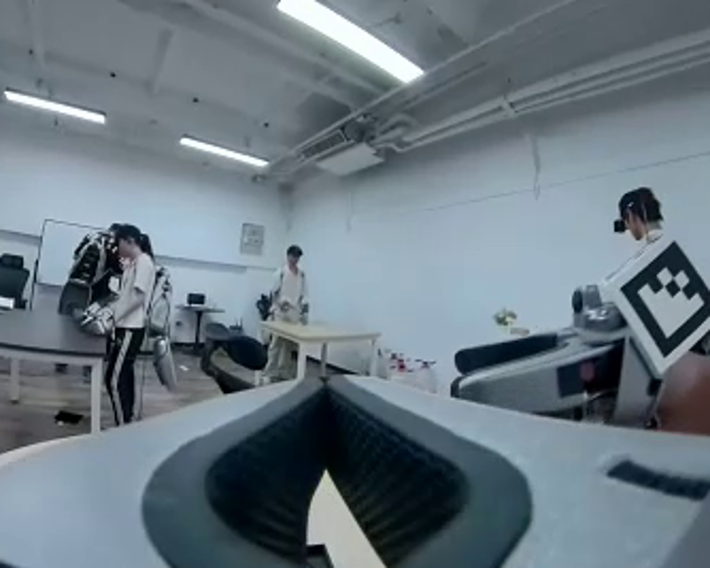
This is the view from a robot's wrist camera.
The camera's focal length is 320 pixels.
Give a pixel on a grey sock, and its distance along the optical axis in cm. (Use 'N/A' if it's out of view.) N/A
If you stretched a string from point [398, 218] straight to the small wall sign seen at [249, 239], how long would it be? I need it in cm. Tell me briefly. (Use 'N/A' if it's out of view.) Looks like 291 cm.
